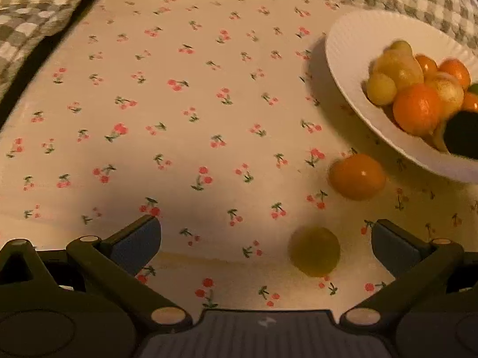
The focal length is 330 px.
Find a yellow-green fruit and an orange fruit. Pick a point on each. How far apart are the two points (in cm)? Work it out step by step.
Yellow-green fruit: at (315, 258), depth ≈ 18.3 cm
Orange fruit: at (357, 176), depth ≈ 21.6 cm
Gap across the image ≈ 5.6 cm
Depth gap = 21.6 - 18.3 = 3.3 cm
Distance = √(gap across the image² + depth gap²) = √(5.6² + 3.3²) = 6.5 cm
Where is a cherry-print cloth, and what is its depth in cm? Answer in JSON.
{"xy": [170, 115], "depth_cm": 24.4}
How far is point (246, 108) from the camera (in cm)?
26.0
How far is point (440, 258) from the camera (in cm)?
7.9
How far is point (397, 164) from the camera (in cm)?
25.7
